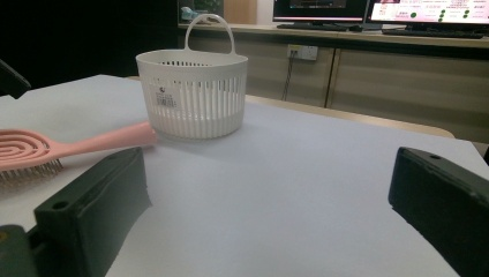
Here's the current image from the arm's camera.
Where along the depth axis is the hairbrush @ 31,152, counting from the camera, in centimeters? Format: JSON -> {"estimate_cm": 25.2}
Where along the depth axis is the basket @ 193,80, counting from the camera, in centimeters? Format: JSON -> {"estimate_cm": 30.3}
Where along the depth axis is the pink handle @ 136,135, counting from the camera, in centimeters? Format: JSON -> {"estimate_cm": 29.7}
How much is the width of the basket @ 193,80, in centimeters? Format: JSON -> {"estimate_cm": 14.1}
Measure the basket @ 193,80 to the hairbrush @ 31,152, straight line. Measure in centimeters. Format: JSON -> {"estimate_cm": 18.3}
